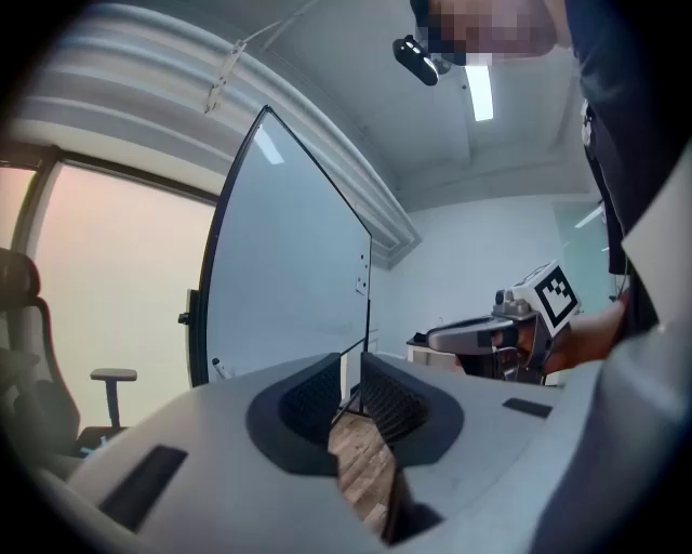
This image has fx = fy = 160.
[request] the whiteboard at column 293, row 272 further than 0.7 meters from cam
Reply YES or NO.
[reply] NO
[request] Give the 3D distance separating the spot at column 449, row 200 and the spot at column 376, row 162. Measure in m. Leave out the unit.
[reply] 1.25
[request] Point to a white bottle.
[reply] not visible
